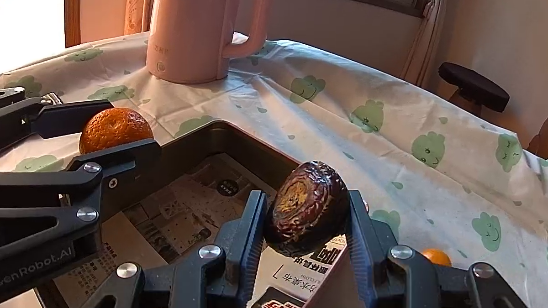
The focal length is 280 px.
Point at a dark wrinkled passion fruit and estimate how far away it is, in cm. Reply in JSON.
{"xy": [306, 213], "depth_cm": 9.7}
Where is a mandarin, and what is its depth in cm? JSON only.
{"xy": [115, 128], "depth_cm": 12.4}
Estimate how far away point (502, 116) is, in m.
1.96
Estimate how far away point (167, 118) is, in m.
0.29
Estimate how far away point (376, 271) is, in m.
0.07
